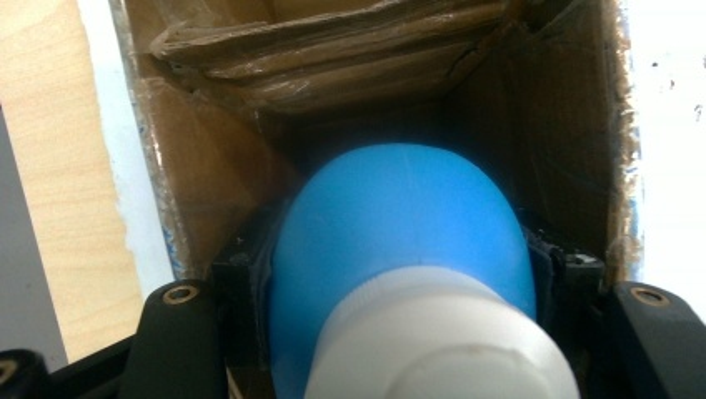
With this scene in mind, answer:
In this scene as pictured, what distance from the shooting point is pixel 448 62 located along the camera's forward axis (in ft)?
0.462

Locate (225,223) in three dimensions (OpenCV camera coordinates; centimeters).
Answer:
(-3.0, 0.6, 8.4)

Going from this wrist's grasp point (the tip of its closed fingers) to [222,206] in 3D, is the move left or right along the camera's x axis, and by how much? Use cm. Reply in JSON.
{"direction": "left", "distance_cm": 4.0}

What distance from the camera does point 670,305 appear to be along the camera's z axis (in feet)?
0.215

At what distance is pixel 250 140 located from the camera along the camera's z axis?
0.135 m

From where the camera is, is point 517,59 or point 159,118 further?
point 517,59

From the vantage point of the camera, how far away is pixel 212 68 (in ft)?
0.335

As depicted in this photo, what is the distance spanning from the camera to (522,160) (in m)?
0.119

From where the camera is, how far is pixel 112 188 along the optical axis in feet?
0.881

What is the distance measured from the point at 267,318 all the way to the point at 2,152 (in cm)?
39.3

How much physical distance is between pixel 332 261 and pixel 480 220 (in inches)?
1.32

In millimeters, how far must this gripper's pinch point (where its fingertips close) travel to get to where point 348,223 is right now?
39

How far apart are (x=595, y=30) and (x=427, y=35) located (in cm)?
4.6

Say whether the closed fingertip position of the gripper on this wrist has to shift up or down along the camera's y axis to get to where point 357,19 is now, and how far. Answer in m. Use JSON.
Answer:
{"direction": "up", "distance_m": 0.051}

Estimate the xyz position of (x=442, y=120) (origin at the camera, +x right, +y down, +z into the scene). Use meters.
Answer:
(0.056, -0.050, 0.227)

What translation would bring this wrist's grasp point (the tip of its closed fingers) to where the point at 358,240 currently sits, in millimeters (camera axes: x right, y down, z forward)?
(-8, 1, -40)

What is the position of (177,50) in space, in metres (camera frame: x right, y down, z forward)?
(-0.042, -0.035, 0.085)

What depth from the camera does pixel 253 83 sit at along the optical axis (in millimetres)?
126

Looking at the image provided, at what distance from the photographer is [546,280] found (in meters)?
0.078

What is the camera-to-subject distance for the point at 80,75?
264 millimetres

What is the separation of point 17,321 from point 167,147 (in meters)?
0.440

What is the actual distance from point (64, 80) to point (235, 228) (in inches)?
10.81

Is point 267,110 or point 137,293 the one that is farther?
point 137,293

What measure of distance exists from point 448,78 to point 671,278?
21.8 centimetres

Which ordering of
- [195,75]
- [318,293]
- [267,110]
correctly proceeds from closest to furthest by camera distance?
[318,293]
[195,75]
[267,110]

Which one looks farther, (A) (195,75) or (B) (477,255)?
(A) (195,75)

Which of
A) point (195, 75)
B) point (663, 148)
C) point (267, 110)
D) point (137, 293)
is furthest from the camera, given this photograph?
point (137, 293)
